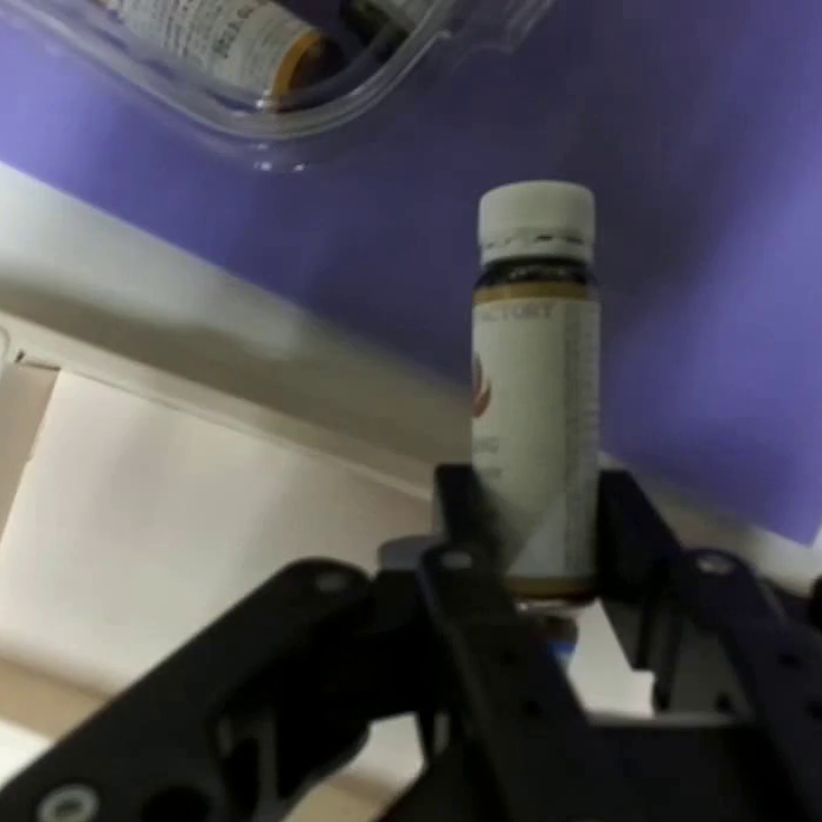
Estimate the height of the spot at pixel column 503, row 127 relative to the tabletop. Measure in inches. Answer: 0.0 inches.
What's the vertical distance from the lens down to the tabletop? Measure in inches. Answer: 8.8 inches.
